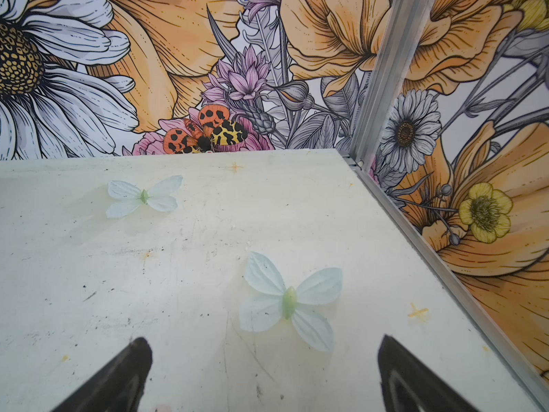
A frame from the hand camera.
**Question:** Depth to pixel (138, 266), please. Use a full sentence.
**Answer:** The distance between the lens and pixel (138, 266) is 235mm.

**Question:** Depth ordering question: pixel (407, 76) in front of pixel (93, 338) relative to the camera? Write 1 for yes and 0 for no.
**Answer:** 0

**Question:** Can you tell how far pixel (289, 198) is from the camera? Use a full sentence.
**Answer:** Seen from the camera, pixel (289, 198) lies at a depth of 342mm.

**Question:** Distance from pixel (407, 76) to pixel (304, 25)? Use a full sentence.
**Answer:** Pixel (407, 76) lies at a distance from pixel (304, 25) of about 181mm.

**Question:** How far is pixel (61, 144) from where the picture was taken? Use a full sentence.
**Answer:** Along the camera's viewing axis, pixel (61, 144) is 380mm out.

